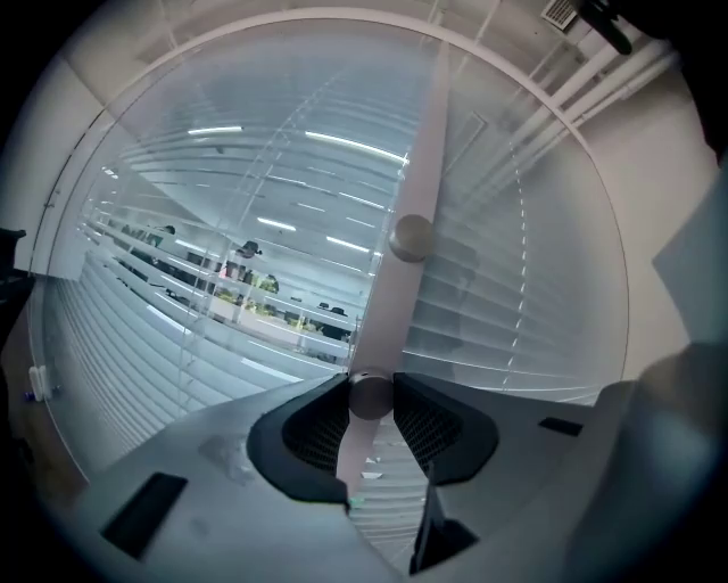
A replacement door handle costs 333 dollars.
<question>What is the true 3D distance from the spot at 333,441 to the spot at 379,361?</question>
<answer>Close to 6 cm.</answer>
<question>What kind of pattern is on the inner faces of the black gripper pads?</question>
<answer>The inner faces have a fine grid-like texture.</answer>
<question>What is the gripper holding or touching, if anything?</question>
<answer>A round metallic knob</answer>
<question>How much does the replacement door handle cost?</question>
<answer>333 dollars</answer>
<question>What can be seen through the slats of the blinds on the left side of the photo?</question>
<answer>A lit room with ceiling lights and some green plants is visible behind the blinds.</answer>
<question>how far is it the round knob seen at 370,394 to the spot at 497,360</question>
<answer>Around 15 cm, point to point.</answer>
<question>How distant is the spot at 397,314 from the spot at 418,413?</question>
<answer>Somewhere around 6 cm.</answer>
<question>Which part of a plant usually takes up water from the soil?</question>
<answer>The roots usually take up water from the soil.</answer>
<question>the depth at the round knob seen at 370,394?</question>
<answer>The round knob seen at 370,394 sits about 9 cm away.</answer>
